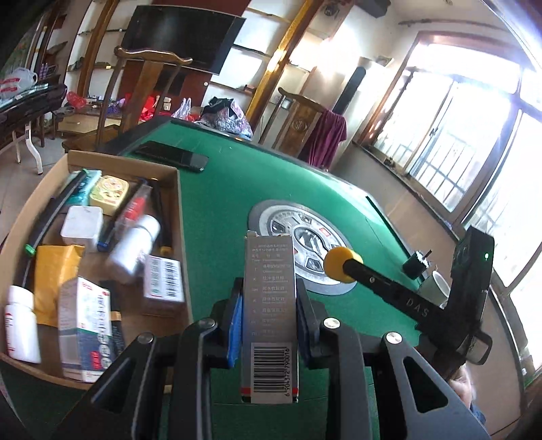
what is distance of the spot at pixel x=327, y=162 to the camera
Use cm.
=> Maybe 128.5 cm.
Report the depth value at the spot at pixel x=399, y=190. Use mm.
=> I'd estimate 1361 mm.
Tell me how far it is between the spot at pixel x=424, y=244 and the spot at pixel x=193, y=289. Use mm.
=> Approximately 1382 mm.
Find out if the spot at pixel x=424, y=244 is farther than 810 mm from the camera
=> yes
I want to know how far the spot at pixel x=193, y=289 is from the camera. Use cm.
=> About 20.6 cm.
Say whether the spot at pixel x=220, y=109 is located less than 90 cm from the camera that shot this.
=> no
